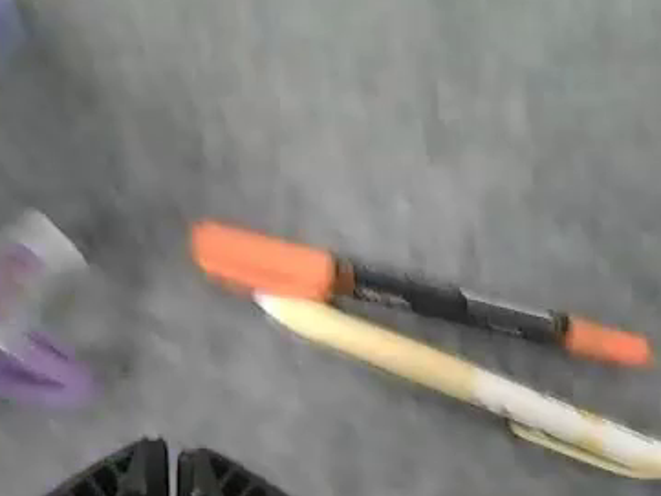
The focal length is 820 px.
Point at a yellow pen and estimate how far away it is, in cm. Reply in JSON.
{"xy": [544, 421], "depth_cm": 24.1}
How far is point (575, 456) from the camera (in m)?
0.25
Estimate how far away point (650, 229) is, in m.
0.26
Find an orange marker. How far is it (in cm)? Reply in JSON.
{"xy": [244, 258], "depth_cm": 23.9}
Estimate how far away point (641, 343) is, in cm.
24.9
